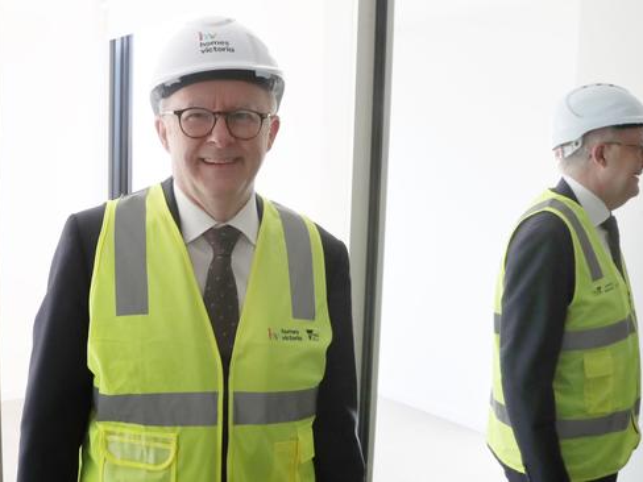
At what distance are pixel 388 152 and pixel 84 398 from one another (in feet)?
3.91

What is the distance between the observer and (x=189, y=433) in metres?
0.96

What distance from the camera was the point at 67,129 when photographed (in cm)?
302

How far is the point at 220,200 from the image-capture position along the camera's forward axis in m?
1.04

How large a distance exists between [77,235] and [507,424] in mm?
1162

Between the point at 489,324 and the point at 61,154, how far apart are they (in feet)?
7.44

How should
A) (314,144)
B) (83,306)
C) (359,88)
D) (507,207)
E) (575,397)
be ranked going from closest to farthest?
(83,306), (575,397), (359,88), (314,144), (507,207)

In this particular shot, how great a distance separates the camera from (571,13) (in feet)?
7.46

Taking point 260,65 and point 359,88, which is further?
point 359,88

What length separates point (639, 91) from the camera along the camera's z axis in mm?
1862

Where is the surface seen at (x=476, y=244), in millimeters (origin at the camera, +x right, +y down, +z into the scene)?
(736, 16, 2964)

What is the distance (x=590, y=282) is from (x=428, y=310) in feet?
5.86

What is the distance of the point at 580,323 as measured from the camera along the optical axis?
1.49m

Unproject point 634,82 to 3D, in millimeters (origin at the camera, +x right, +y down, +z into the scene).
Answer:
(929, -472, 1872)

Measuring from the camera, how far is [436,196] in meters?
3.12

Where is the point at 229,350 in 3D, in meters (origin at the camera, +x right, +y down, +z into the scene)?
(-0.15, 0.18, 1.01)

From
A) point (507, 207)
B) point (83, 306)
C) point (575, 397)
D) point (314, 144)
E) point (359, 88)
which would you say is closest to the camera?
point (83, 306)

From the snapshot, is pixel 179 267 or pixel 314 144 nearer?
pixel 179 267

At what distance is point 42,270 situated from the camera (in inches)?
120

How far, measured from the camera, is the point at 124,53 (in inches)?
118

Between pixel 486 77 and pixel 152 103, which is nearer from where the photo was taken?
pixel 152 103

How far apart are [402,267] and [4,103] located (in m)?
2.16

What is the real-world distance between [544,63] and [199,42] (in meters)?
1.94
